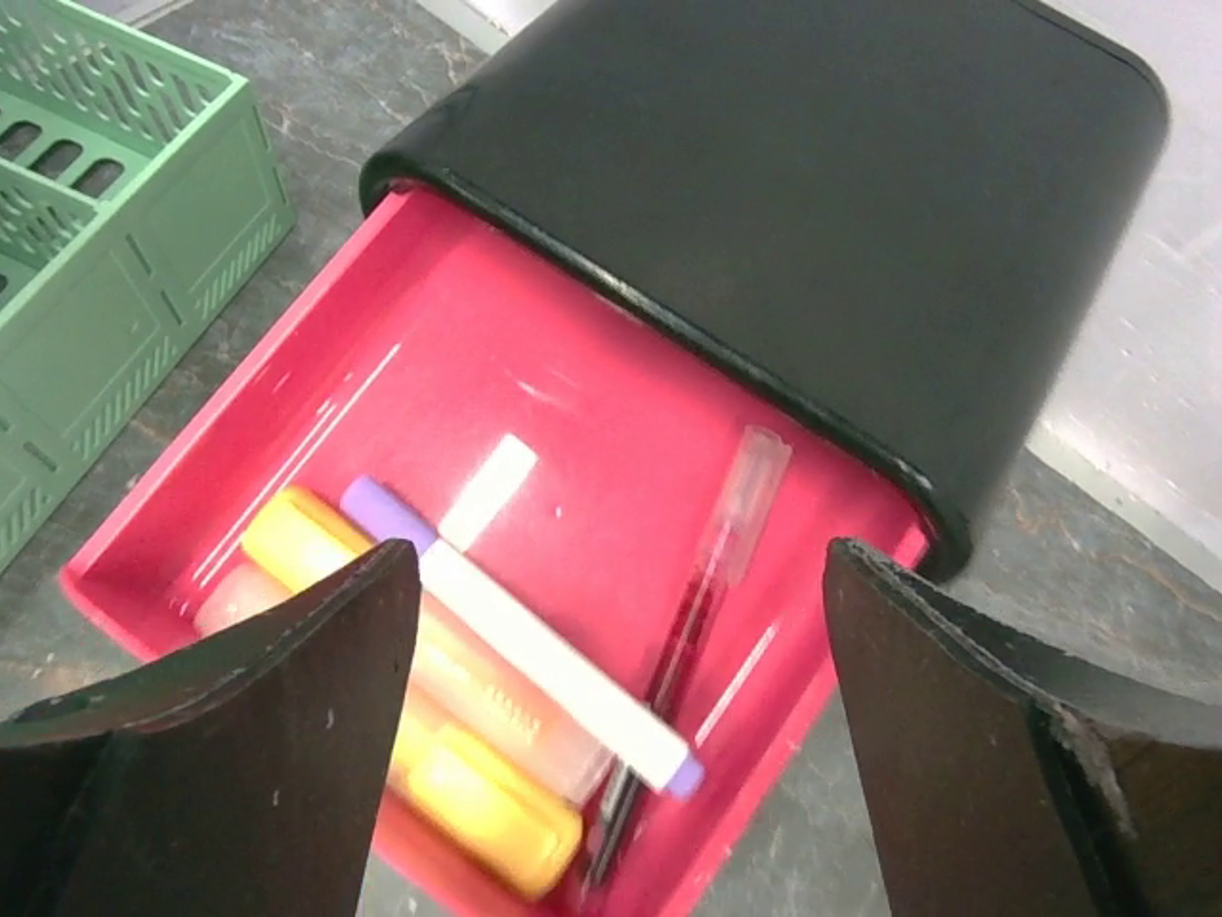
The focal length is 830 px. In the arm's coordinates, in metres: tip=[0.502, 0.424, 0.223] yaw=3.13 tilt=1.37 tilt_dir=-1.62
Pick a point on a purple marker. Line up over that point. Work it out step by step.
Purple marker: pixel (613, 717)
Spot straight below the gripper: (575, 655)
Offset right in the picture ≈ 0.010 m
Offset up in the picture ≈ -0.015 m
Picture right, in the arm's axes = (cos(yaw), sin(yaw)) = (cos(3.13), sin(3.13)) = (-1.000, 0.012)
Picture up, in the arm's axes = (-sin(yaw), cos(yaw)) = (-0.012, -1.000)
Move = offset right · picture right + offset up · picture up = 0.010 · (-1.000, 0.012) + (-0.015) · (-0.012, -1.000) = (-0.010, 0.015) m
Target = tip + move = (0.502, 0.424) + (-0.010, 0.015) = (0.492, 0.439) m
Distance to move = √((-0.010)² + 0.015²) = 0.018 m
Lined up before moving (within 0.02 m)? 0.018 < 0.02, so yes
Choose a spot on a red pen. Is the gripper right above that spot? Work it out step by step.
Red pen: pixel (766, 453)
Spot straight below the gripper: (575, 655)
Offset right in the picture ≈ 0.051 m
Offset up in the picture ≈ 0.057 m
Picture right, in the arm's axes = (cos(yaw), sin(yaw)) = (cos(3.13), sin(3.13)) = (-1.000, 0.012)
Picture up, in the arm's axes = (-sin(yaw), cos(yaw)) = (-0.012, -1.000)
Move = offset right · picture right + offset up · picture up = 0.051 · (-1.000, 0.012) + 0.057 · (-0.012, -1.000) = (-0.052, -0.056) m
Target = tip + move = (0.502, 0.424) + (-0.052, -0.056) = (0.450, 0.368) m
Distance to move = √((-0.052)² + (-0.056)²) = 0.076 m
Lined up (within 0.02 m)? 0.076 ≥ 0.02, so no
